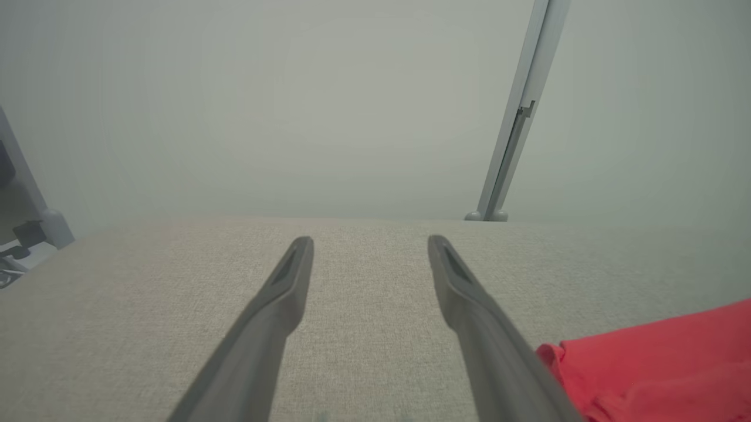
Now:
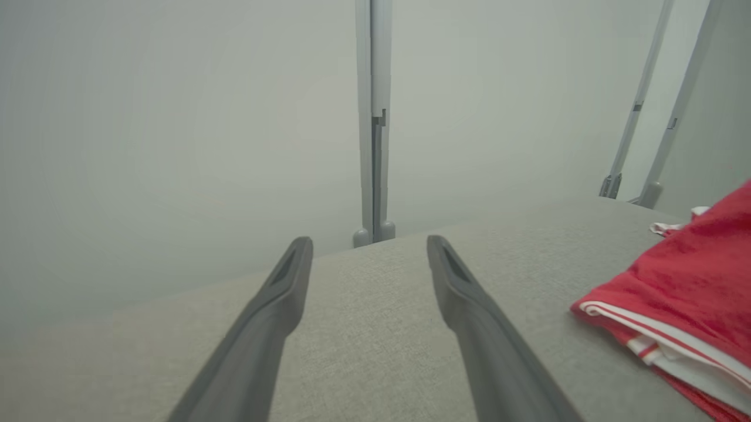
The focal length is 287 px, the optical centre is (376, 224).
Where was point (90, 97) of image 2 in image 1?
[303, 54]
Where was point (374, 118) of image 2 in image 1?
[520, 109]
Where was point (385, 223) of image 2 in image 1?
[499, 211]
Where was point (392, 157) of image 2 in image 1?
[526, 149]
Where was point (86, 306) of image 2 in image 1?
[254, 215]
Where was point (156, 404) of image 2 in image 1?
[358, 278]
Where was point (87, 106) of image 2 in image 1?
[299, 61]
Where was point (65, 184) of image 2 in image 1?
[268, 119]
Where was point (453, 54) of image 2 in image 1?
[621, 56]
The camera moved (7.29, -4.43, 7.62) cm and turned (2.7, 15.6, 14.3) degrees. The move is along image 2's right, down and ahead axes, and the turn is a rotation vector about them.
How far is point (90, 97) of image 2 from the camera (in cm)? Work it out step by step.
In image 1: (303, 54)
Lens distortion: too large to triangulate
Estimated depth ≈ 38.3 cm
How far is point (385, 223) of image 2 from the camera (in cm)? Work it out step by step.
In image 1: (499, 211)
Lens distortion: small
Corrected for the turn = (499, 211) rotated by (-2.7, -15.6, -14.3) degrees = (410, 206)
Parallax in x = 410 - 385 = 25 px
Pixels from centre = 410 - 376 = 34 px
Depth = (focal length * move right - pixels from centre * move ahead) / parallax = (287 * 7.29 - 34 * 7.62) / 25 = (2092.23 - 259.08) / 25 = 1833.15 / 25 = 73.3 cm
